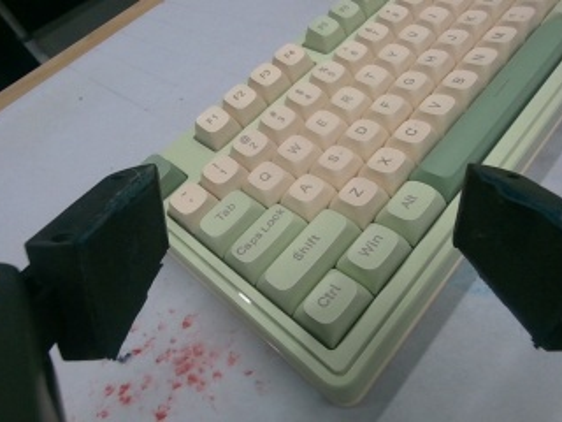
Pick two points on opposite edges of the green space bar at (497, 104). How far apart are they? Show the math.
True span ~ 1.8 cm
Edges: (482, 91), (514, 119)
Apparent span = sqrt((514 - 482)**2 + (119 - 91)**2) = 43 px
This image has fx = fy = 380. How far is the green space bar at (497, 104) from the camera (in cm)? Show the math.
Depth = focal length * true span / apparent span = 380 * 1.8 / 43 = 15.9 cm
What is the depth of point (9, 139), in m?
0.30
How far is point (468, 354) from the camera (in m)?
0.13
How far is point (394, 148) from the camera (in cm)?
16.0
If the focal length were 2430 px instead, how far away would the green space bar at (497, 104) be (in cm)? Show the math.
Depth = focal length * true span / apparent span = 2430 * 1.8 / 43 = 101.7 cm
